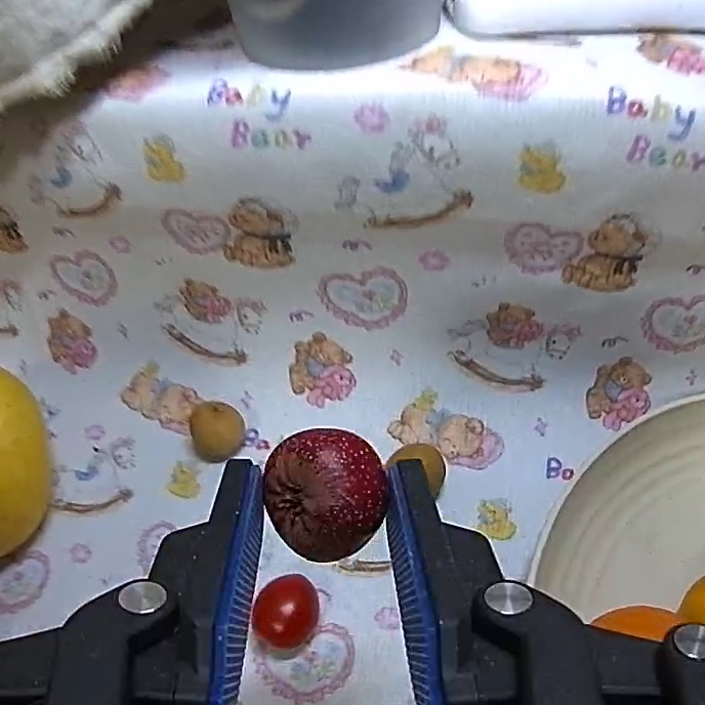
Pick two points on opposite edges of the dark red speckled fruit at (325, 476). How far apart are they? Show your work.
Actual size ≈ 2.8 cm
Edge pixels: (325, 428), (325, 563)
Size in pixels = 563 - 428 = 135 px
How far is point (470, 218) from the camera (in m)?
0.215
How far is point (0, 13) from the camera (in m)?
0.168
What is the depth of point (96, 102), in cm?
21.8
